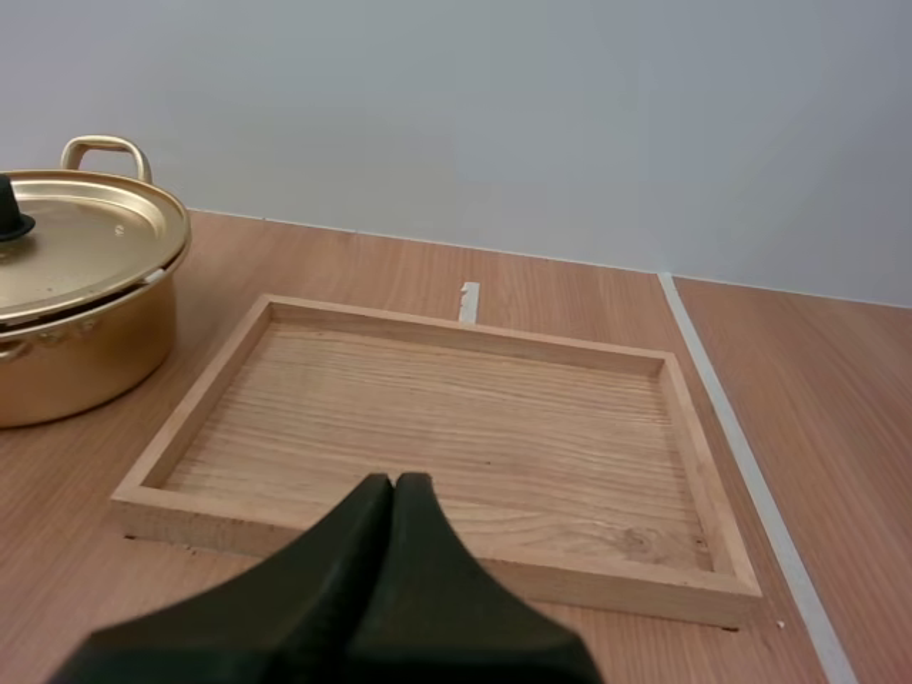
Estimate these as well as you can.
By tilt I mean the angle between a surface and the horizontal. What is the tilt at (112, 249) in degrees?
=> 5
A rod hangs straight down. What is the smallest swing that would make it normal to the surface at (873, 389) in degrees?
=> 0
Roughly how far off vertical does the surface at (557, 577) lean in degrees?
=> 7
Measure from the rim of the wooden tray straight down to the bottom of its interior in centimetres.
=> 1.5
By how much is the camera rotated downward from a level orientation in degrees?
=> 36
